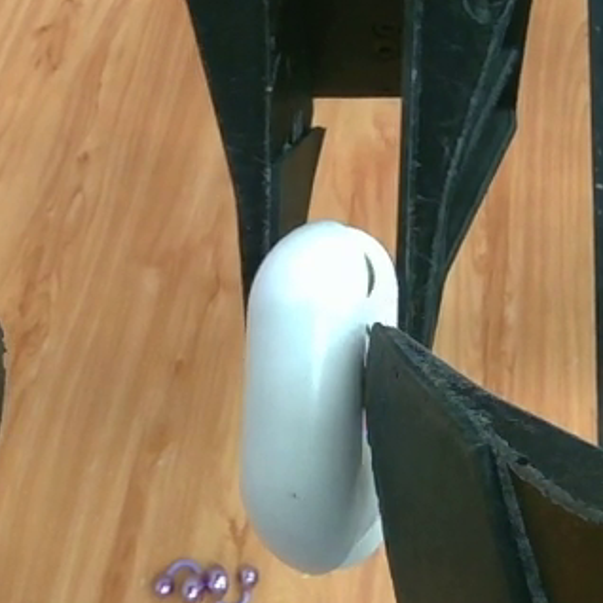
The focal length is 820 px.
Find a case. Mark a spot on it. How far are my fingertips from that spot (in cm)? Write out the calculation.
Where the fingertips would meet: at (181, 341), depth: about 14.9 cm
Case: at (313, 399), depth: about 14.7 cm
Forward = object depth - fingertip depth = 14.7 - 14.9 = -0.2 cm
Right of the fingertips: about 2.4 cm
Down from the fingertips: about 1.0 cm
Straight-line distance = sqrt(forward^2 + right^2 + down^2) = sqrt((-0.2)^2 + 2.4^2 + 1.0^2) = 2.6 cm
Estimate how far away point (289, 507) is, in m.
0.149
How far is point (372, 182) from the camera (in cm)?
59.8
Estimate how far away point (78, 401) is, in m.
0.523
